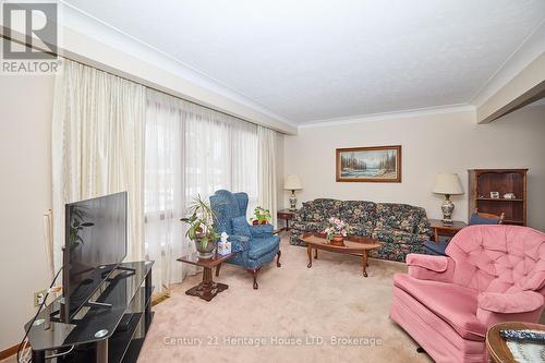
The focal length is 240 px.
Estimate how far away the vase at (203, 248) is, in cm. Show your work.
Endpoints: (195, 244), (215, 244)
Real span ~ 24.1 cm
Span in the image = 215 - 195 = 20 px
Depth = focal length * real span / span in the image = 240 * 24.1 / 20 = 289.2 cm
